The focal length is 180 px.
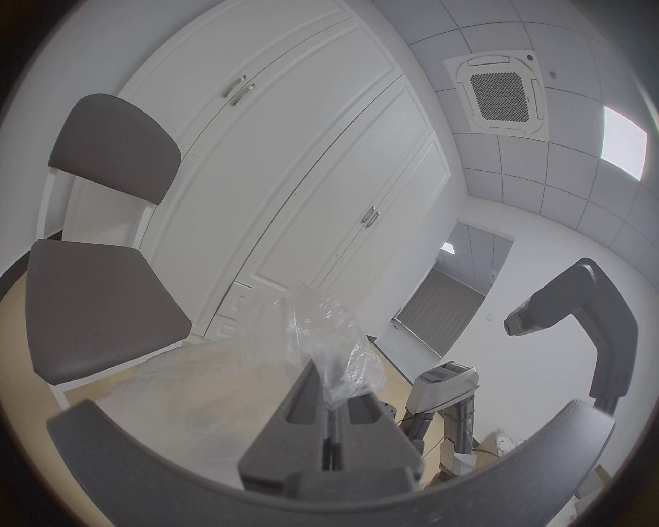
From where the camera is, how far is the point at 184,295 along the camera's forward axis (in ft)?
2.016

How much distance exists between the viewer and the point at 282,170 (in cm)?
61.3

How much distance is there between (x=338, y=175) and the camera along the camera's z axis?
2.368ft

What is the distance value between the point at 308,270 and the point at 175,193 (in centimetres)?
64.2

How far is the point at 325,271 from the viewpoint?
0.915m

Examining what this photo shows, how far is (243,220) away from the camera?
62.4 cm

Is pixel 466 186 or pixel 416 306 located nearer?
pixel 466 186

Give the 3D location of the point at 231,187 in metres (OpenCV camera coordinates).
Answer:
(-0.347, -0.272, 0.554)

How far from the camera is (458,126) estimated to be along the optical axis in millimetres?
1510

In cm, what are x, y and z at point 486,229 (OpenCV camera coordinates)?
(226.3, -50.7, 201.6)

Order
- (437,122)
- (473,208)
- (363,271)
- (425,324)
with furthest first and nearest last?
(425,324), (473,208), (437,122), (363,271)

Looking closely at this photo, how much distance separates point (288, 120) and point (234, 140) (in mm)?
209

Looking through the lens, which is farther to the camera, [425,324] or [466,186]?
[425,324]

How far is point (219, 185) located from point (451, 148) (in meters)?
2.629

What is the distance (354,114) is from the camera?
625 mm

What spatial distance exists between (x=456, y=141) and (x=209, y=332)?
3139 millimetres

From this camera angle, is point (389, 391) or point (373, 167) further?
point (389, 391)

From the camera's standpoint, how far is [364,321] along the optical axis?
2266 mm

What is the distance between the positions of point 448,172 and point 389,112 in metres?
0.685

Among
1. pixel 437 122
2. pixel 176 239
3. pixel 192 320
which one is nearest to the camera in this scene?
pixel 176 239

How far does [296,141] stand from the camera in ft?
1.915

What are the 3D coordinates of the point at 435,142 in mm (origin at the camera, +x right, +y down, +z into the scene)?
(670, -773, 884)

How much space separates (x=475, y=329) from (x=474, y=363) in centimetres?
40.5
